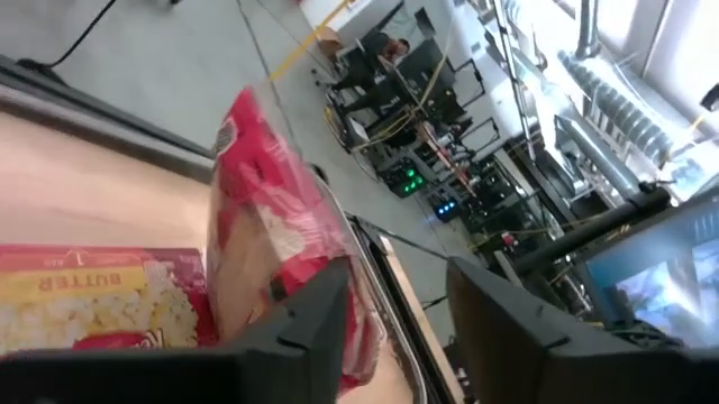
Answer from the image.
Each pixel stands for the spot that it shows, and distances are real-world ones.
The direct distance between pixel column 302, row 141 and pixel column 238, row 16 works out to 1.67 meters.
From the viewpoint of this photo, pixel column 302, row 141 is 2.96 meters away.
Pixel column 549, row 385 has a depth from the camera of 0.06 meters.
The distance from the camera to pixel column 604, row 36 comes out to 3.66 meters.
The distance separating pixel column 549, row 385 and pixel column 534, row 86 is roughly 5.01 meters.
